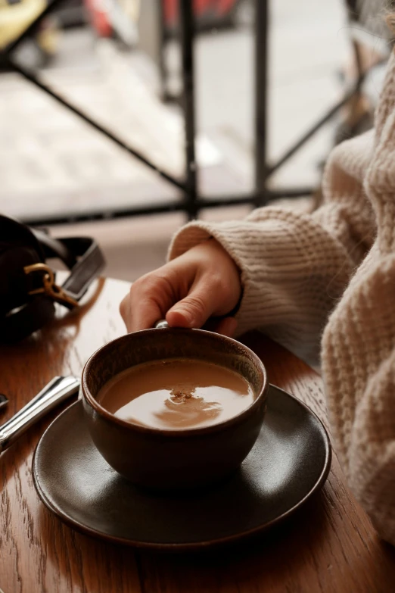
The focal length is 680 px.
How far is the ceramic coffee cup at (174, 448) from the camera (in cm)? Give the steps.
Endpoints: (81, 400), (267, 400)
Actual span: about 11.8 cm
Apparent span = 267 - 81 = 186 px
Depth = focal length * actual span / apparent span = 680 * 11.8 / 186 = 43.1 cm
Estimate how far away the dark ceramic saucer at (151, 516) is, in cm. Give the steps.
Endpoints: (33, 483), (331, 460)
Actual span: about 20.2 cm
Apparent span = sqrt((331 - 33)^2 + (483 - 460)^2) = 299 px
Depth = focal length * actual span / apparent span = 680 * 20.2 / 299 = 45.9 cm
